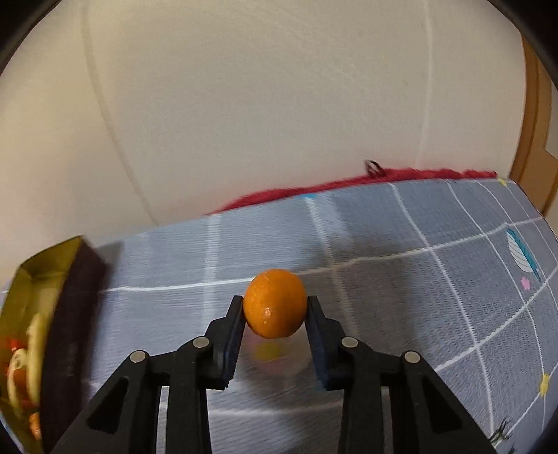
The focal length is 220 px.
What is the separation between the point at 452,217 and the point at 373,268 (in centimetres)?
11.7

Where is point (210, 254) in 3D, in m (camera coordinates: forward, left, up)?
(0.175, 0.053, -0.010)

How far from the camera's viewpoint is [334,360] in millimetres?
64

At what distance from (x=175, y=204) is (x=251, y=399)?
23.6 cm

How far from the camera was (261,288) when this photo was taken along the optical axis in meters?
0.096

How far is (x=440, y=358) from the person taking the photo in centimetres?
8.5

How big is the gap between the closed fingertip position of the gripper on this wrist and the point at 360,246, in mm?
77

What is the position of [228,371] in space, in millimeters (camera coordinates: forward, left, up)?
(65, 16, -45)

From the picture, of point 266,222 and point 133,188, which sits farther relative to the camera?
point 133,188

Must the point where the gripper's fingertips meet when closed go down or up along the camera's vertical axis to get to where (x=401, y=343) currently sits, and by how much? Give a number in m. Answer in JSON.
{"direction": "down", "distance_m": 0.022}

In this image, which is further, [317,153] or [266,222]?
[317,153]

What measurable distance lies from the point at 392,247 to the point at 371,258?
22 millimetres

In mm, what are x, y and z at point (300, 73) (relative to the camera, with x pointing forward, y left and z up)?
(166, -26, 171)

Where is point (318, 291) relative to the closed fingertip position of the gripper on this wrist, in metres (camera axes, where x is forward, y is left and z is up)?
(0.007, -0.027, 0.005)

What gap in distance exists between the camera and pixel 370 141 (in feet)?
0.739

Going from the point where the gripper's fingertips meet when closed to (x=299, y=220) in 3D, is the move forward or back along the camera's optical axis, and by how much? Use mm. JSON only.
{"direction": "forward", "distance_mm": 57}

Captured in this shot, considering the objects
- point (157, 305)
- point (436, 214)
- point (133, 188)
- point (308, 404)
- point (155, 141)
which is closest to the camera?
point (308, 404)

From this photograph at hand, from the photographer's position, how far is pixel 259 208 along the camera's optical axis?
208 millimetres

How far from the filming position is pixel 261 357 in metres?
0.110

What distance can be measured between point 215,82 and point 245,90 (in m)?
0.032

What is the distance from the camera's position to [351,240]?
161mm

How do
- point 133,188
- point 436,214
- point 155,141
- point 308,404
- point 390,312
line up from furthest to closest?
1. point 133,188
2. point 155,141
3. point 436,214
4. point 390,312
5. point 308,404

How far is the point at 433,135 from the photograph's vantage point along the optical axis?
219 millimetres

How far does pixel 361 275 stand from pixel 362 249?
0.024 meters

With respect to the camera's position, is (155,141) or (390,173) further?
(390,173)

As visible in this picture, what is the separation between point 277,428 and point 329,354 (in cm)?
5.9

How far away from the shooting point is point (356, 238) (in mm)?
161
